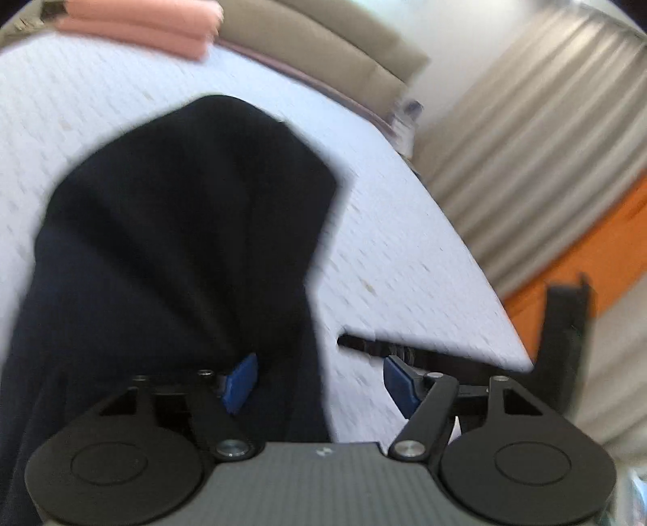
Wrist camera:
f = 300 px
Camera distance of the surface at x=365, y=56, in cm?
133.5 cm
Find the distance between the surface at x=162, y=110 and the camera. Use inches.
16.6 in
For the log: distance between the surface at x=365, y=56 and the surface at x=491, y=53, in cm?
105.7 cm
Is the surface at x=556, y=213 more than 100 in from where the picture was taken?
no
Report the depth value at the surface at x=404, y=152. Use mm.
1955 mm
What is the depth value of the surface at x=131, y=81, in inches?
16.7 in
